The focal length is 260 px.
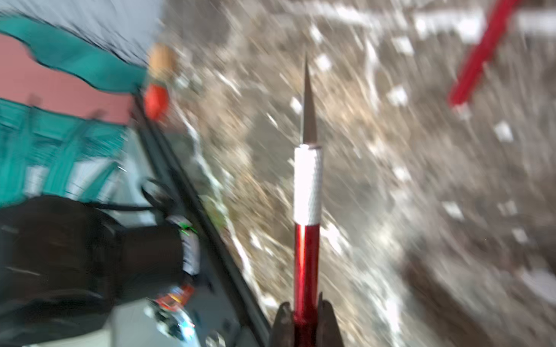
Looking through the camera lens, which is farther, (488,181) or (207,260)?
(207,260)

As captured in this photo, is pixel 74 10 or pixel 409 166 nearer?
pixel 409 166

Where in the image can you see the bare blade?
(309, 111)

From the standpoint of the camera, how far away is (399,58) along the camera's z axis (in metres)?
0.119

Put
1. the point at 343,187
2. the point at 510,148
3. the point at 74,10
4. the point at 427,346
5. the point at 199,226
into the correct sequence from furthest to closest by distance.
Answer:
the point at 74,10 > the point at 199,226 > the point at 343,187 > the point at 427,346 > the point at 510,148

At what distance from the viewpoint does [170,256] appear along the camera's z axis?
0.238 metres

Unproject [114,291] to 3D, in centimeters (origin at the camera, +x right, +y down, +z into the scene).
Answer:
(-12.5, 8.5, 21.2)

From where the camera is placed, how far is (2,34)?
35.1cm

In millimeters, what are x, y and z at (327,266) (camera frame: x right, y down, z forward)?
(30, 51, 150)

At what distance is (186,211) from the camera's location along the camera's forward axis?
0.894 feet

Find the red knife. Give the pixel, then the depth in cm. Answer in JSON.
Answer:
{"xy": [306, 249], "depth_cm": 7.7}

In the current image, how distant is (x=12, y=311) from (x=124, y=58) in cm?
37.7

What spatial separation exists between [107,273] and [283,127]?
0.170 m

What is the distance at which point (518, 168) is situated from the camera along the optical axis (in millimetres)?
86

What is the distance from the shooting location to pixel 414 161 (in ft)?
0.373

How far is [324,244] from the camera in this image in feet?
0.497

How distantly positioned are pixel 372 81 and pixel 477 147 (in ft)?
0.190

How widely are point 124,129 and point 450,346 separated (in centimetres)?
54.3

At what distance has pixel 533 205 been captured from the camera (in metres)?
0.083
